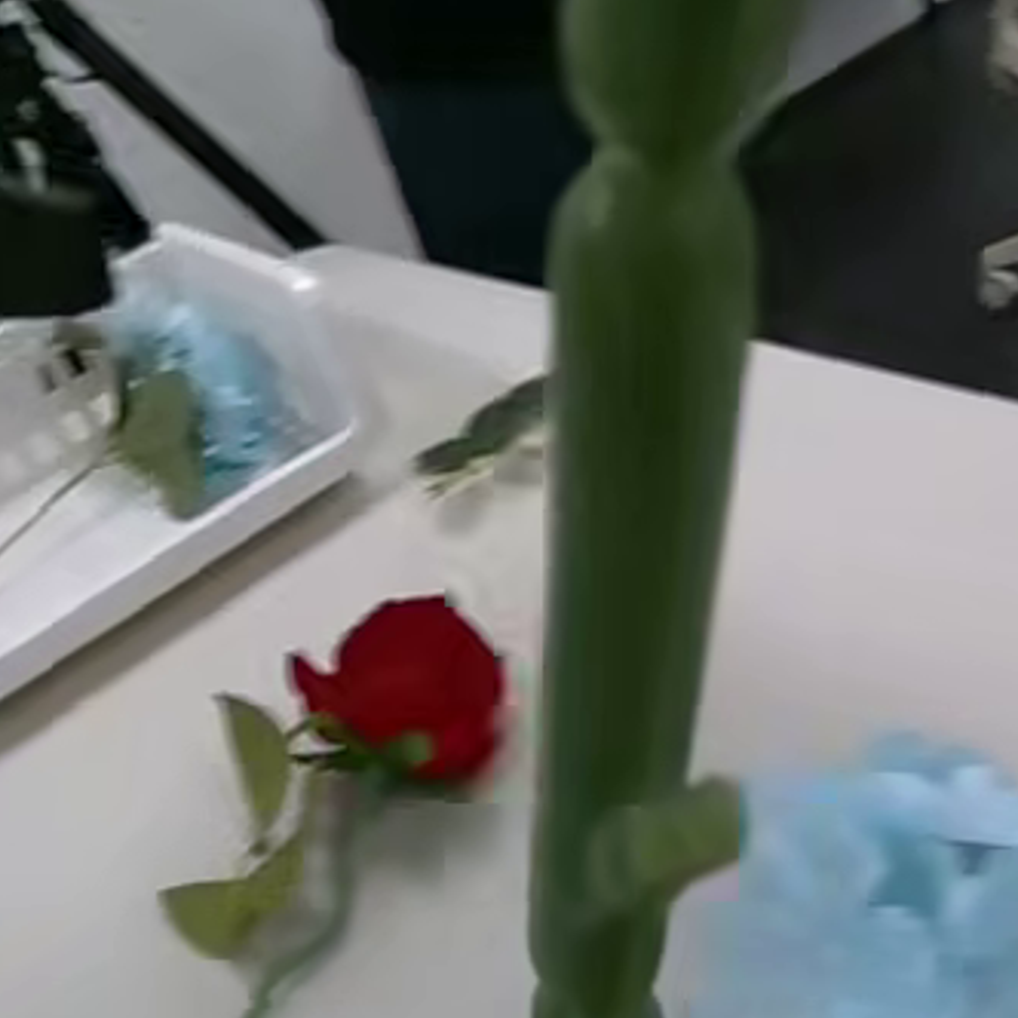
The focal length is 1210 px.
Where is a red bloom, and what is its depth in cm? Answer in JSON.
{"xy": [430, 669], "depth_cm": 45.6}
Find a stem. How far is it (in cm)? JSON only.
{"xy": [47, 498], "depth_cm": 80.6}
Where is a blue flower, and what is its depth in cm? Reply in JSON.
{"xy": [915, 909], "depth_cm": 25.3}
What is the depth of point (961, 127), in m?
2.687
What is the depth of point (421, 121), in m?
1.199
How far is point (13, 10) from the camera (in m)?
1.136
